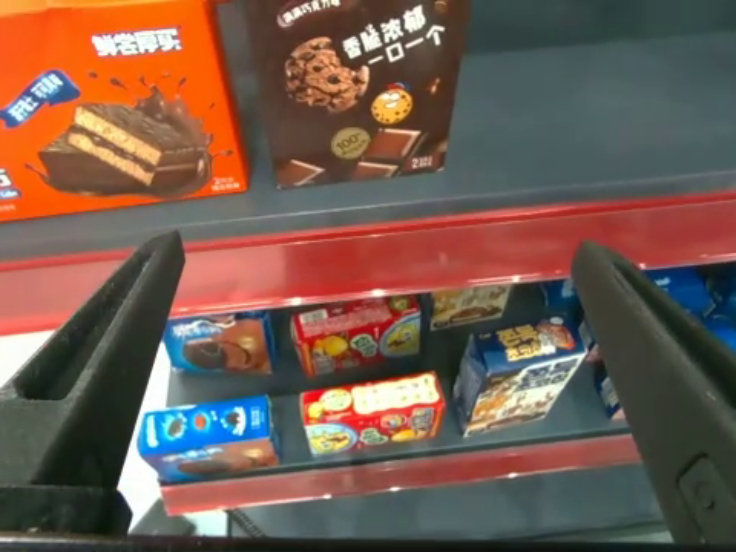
which one is more distant the spot at pixel 347,459 or the brown cookie box at pixel 361,85
spot at pixel 347,459
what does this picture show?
A gripper's view of snack boxes arranged on dark shelves with red edges.
Please compare the spot at pixel 672,101 and the spot at pixel 49,88 and say which is nearer to the camera.
spot at pixel 49,88
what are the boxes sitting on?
They're on dark grey shelves with red front edges.
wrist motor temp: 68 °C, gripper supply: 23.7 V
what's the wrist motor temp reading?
68 °C
Is the distance from the camera to the orange cake box at pixel 48,106 greater than the distance to the spot at pixel 491,252?
no
Depth reading at the spot at pixel 308,98, in meters? Roughly is fine. Number only.
0.22
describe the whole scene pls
Two shelf levels with red front edges hold boxed snacks. The upper one has an orange box with a chocolate cake picture and a dark brown box with a cookie picture, and the lower one has smaller blue, red and cookie-print boxes. Dark gripper fingers come in from the left and right sides.
